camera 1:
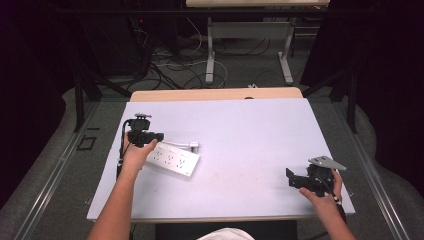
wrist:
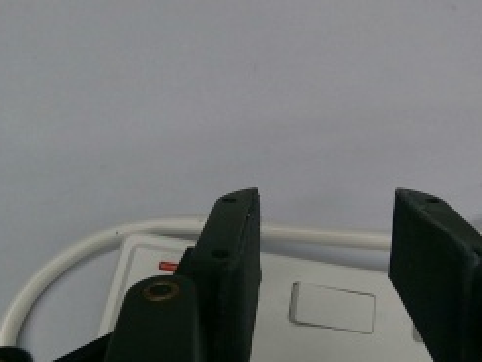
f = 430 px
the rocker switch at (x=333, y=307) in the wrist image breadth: 14 mm
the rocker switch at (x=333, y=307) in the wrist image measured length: 30 mm
